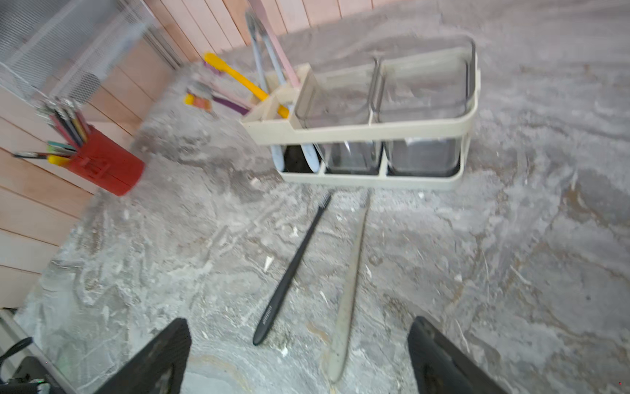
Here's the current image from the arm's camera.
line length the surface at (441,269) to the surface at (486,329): 53 millimetres.
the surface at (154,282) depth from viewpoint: 380 millimetres.
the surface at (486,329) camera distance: 218 millimetres.
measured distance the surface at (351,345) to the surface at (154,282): 322 millimetres.
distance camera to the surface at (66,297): 443 millimetres.
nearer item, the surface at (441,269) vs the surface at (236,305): The surface at (441,269).
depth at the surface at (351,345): 246 millimetres.
